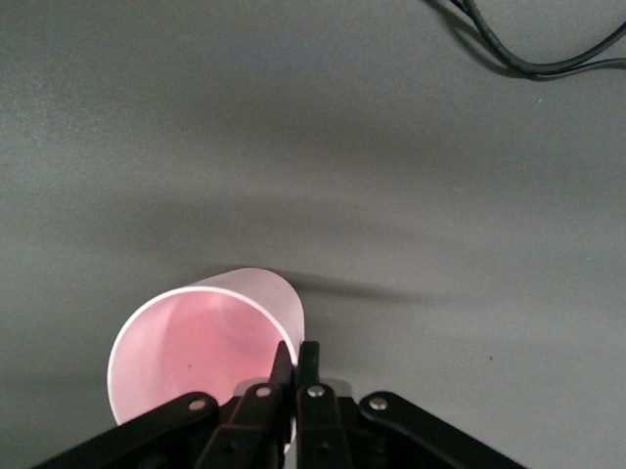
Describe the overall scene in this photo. A pink cup lies tipped over on a plain grey surface, with its open end facing the camera. A black gripper reaches in from the bottom edge next to it, and black cabling curves through the top right corner.
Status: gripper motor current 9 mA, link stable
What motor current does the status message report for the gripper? The reported gripper motor current is 9 mA.
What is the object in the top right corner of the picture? It is a curved length of black cable.
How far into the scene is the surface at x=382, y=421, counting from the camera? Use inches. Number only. 4.0
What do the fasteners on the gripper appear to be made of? They appear to be made of metal.
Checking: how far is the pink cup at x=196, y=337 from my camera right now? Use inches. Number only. 7.5
